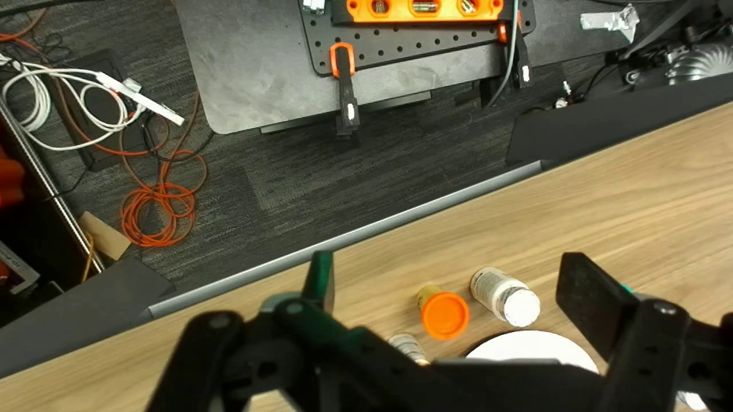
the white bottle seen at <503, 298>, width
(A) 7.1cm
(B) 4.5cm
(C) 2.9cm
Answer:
(B) 4.5cm
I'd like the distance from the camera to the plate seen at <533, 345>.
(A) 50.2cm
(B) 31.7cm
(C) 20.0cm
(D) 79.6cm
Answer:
(A) 50.2cm
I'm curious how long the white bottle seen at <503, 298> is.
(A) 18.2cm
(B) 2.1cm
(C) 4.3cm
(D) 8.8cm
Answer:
(D) 8.8cm
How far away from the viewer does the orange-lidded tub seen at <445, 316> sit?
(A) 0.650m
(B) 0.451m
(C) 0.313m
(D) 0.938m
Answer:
(B) 0.451m
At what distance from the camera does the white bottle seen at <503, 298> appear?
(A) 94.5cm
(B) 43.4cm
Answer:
(B) 43.4cm
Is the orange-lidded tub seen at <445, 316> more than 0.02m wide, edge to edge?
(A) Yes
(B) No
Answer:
(A) Yes
